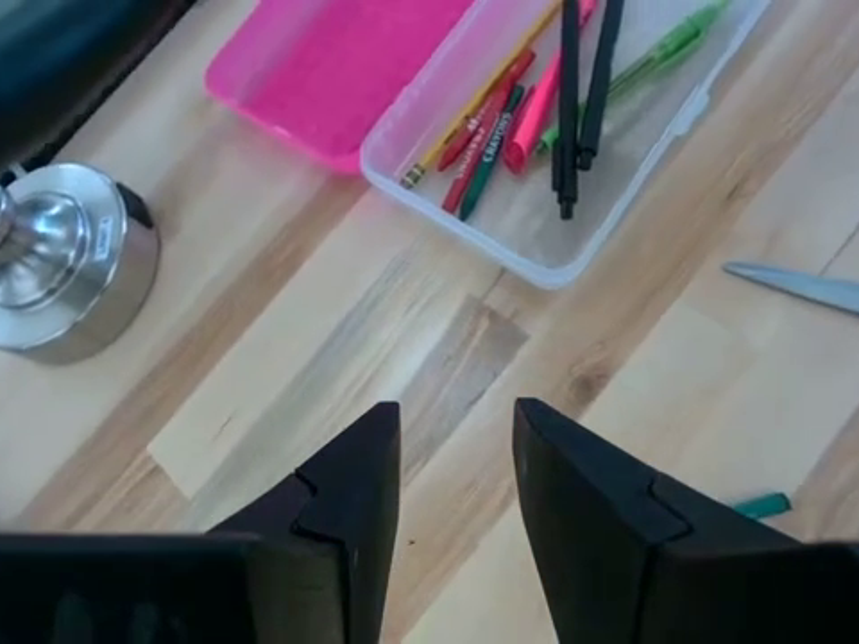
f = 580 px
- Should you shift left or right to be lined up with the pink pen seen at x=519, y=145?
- Right.
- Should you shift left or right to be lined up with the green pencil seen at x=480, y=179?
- Right.
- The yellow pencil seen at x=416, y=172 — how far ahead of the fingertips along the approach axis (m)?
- Around 0.240 m.
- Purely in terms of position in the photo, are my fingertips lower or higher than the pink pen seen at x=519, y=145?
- Lower.
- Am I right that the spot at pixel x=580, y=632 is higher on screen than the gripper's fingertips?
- No.
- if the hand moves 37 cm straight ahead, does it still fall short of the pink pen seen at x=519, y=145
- No.
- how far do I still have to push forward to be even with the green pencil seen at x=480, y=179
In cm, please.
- Around 22.9 cm.
